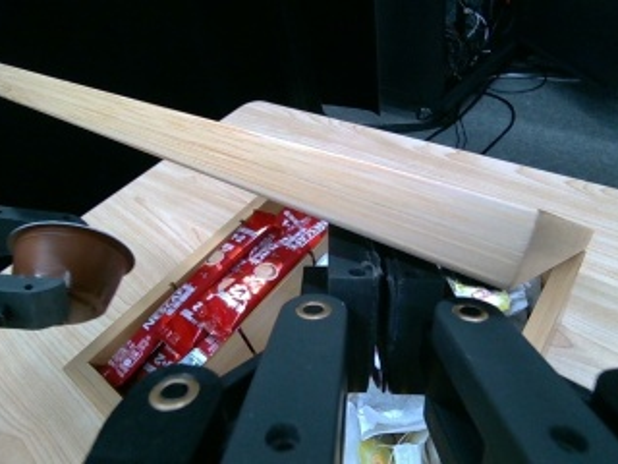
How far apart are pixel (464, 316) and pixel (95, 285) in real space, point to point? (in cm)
17.3
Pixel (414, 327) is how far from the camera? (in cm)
7.9
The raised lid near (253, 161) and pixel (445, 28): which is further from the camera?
pixel (445, 28)
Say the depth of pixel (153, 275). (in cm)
41.4
